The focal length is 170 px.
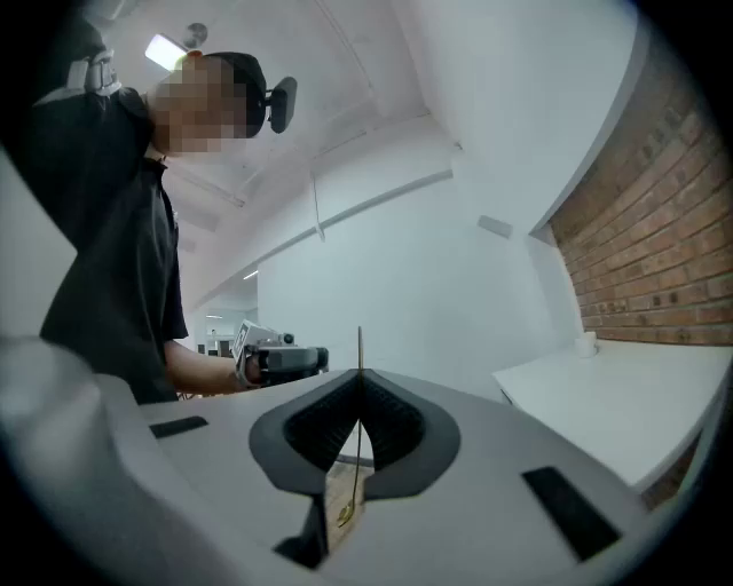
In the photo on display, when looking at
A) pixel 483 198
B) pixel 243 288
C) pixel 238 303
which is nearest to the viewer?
pixel 483 198

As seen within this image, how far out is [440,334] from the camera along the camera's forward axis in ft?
3.468

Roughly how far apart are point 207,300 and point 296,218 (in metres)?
2.763

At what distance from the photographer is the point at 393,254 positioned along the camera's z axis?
1.294 metres

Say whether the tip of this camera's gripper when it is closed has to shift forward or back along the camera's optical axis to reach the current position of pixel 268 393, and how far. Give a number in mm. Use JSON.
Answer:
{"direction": "back", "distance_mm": 34}

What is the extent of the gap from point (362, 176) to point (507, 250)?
4.601ft

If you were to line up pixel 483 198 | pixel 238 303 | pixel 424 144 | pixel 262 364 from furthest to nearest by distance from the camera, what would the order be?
pixel 238 303, pixel 424 144, pixel 483 198, pixel 262 364

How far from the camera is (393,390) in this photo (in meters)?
0.081

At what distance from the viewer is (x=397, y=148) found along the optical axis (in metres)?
1.403

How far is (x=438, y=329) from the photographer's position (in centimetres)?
107.0

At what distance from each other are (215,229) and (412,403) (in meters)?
4.354

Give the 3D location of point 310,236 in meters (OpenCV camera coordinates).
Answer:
(-0.557, -0.551, 1.679)

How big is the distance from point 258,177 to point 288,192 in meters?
0.826

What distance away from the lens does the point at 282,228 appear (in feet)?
6.036

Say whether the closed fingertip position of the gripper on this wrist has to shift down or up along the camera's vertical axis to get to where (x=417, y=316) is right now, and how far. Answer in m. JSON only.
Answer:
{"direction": "down", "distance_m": 0.126}

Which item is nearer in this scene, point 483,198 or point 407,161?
point 483,198

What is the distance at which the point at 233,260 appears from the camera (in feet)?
7.348

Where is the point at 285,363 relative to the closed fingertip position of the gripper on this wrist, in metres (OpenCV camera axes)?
(-0.095, 0.041, 0.093)

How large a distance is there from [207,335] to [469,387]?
14.908 ft

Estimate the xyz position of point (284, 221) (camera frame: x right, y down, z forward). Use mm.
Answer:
(-950, -809, 1845)

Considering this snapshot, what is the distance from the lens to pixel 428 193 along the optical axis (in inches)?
49.78

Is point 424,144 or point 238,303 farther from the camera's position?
point 238,303

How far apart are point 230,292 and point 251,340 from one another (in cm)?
334.9

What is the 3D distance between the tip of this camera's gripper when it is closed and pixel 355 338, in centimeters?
122.8

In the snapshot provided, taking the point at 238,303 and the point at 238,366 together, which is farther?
the point at 238,303

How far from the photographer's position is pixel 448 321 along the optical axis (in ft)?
3.454

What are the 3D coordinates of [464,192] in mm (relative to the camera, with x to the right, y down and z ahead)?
(773, -763, 1140)
